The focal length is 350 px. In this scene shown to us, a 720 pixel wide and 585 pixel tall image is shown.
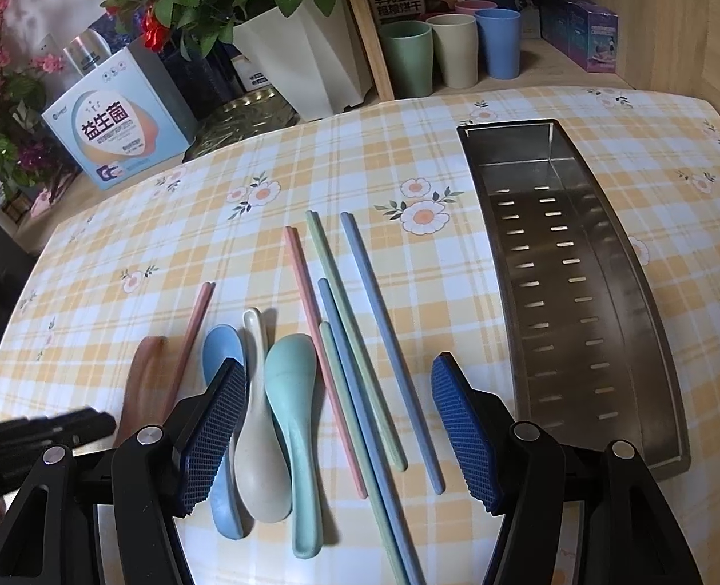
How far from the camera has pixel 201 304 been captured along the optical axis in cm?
27.8

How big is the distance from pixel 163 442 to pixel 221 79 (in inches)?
28.27

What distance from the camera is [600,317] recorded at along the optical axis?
19.4 centimetres

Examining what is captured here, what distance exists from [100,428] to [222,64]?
669 mm

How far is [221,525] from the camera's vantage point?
0.548 feet

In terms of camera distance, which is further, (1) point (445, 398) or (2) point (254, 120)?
(2) point (254, 120)

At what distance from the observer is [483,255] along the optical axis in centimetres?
24.5

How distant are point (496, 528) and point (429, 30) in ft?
1.63

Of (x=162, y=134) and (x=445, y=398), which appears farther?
(x=162, y=134)

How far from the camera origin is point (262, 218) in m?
0.33

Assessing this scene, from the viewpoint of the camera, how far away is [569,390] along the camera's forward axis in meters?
0.18

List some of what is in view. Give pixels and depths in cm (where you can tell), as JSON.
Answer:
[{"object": "green spoon", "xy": [293, 390], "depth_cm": 20.4}, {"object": "gold tin", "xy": [245, 119], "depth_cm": 54.9}, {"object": "perforated metal tray", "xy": [645, 333]}, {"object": "cream spoon", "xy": [256, 448], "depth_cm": 19.0}, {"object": "blue-and-white box", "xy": [119, 139], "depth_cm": 50.1}, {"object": "blue spoon", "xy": [219, 350]}]

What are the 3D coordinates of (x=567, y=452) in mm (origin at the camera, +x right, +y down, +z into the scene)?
(55, 42, 75)

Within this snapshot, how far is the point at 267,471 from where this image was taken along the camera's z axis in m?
0.18

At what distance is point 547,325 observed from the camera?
0.669ft

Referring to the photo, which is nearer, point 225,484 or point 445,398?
point 445,398

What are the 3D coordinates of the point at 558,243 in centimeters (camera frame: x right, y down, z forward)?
(14.9, -3.5, 23.3)

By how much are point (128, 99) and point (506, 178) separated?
58.8 centimetres
